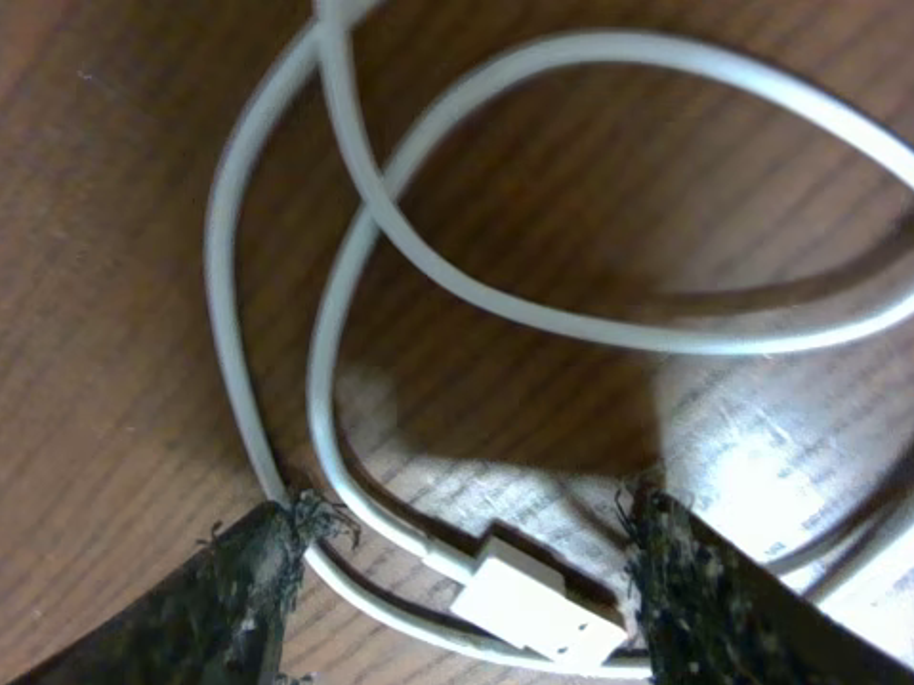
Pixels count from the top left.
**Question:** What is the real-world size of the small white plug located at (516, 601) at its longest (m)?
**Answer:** Roughly 0.026 meters.

